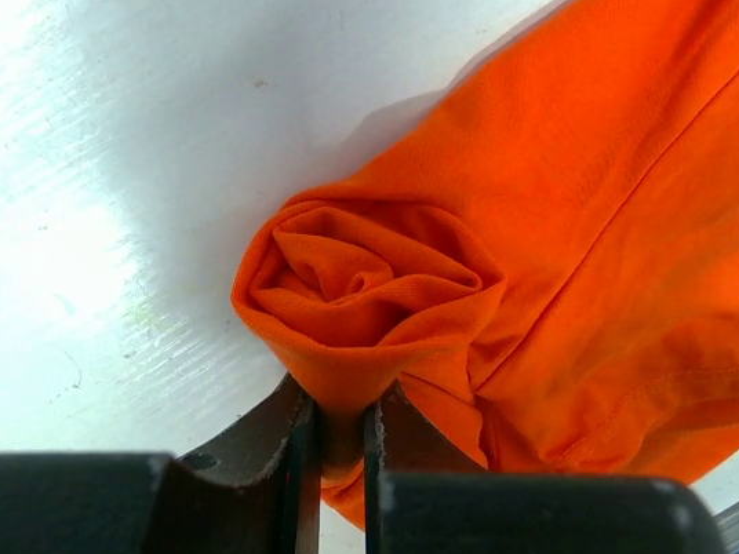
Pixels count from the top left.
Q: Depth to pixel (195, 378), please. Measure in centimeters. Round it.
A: 15 centimeters
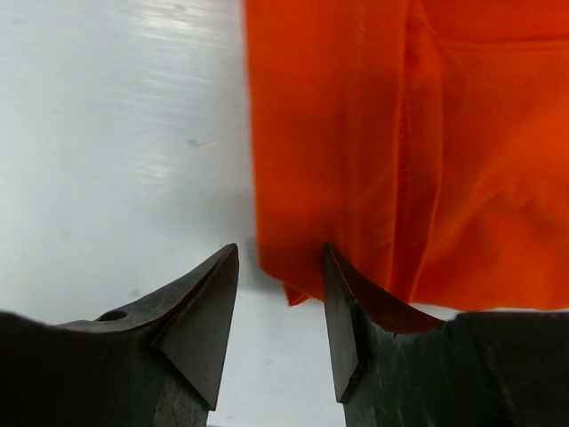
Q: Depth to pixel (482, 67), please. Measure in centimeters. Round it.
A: 12 centimeters
